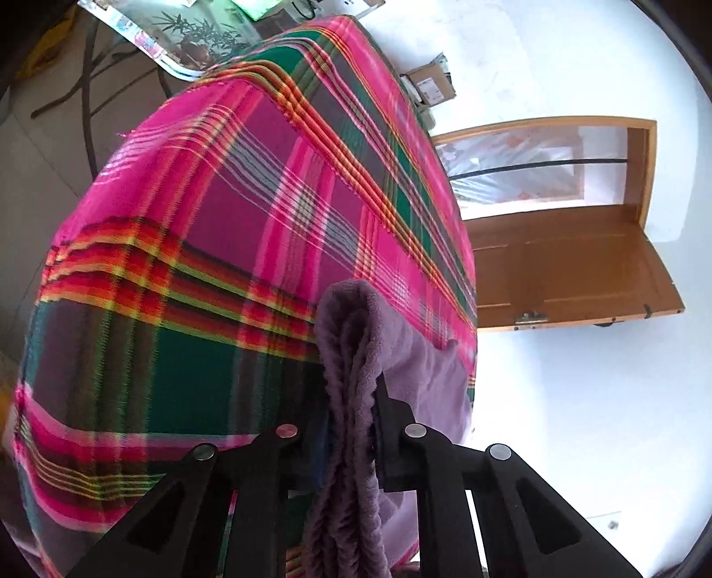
From the camera, how far is the spot at pixel 171,118, in centimeters?
about 7.9 cm

Tell me the distance from the viewpoint to the spot at pixel 225,251. (Unit: centimeters)
about 10.2 cm

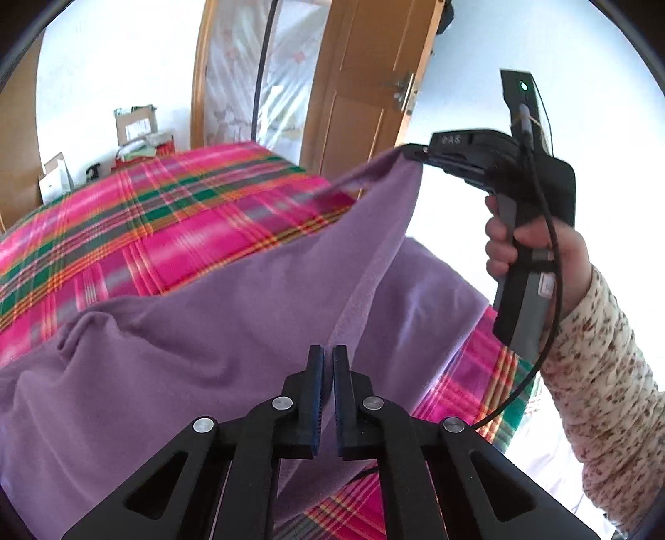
From the camera, how far is the spot at pixel 170,325, in centimeters?
about 16.9 cm

Tell me the distance from the viewpoint to the spot at pixel 517,141. (Unit: centimeters)
about 11.5 cm

